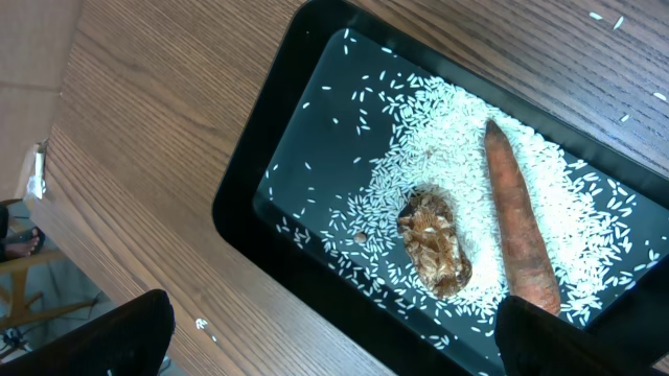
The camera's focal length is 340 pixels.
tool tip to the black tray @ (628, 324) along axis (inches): 2.8
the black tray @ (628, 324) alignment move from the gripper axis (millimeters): 172 right and 86 down
